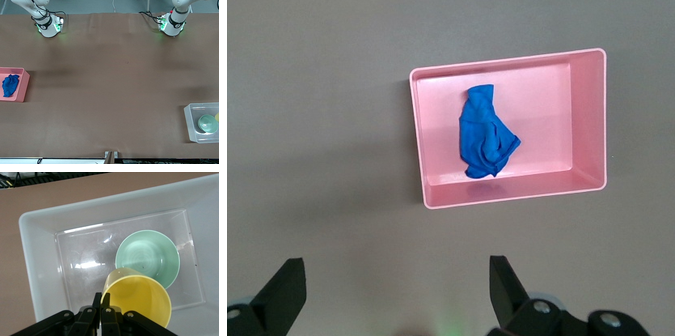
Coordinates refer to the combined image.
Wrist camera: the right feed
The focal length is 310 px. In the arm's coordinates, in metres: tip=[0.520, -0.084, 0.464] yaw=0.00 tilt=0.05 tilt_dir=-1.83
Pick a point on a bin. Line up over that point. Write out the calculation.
Bin: at (420, 147)
Spot straight below the gripper: (413, 139)
Offset right in the picture ≈ 0.014 m
Offset up in the picture ≈ -0.006 m
Picture right, in the arm's axes = (cos(yaw), sin(yaw)) = (cos(0.00), sin(0.00)) = (1.000, 0.000)
Picture up, in the arm's axes = (-sin(yaw), cos(yaw)) = (0.000, 1.000)
Move = offset right × picture right + offset up × picture up = 0.014 × (1.000, 0.000) + (-0.006) × (0.000, 1.000) = (0.014, -0.006) m
New position = tip + move = (0.520, -0.084) + (0.014, -0.006) = (0.534, -0.090) m
Length of the move = √(0.014² + (-0.006)²) = 0.015 m
Lined up already (within 0.02 m)? 0.015 < 0.02, so yes
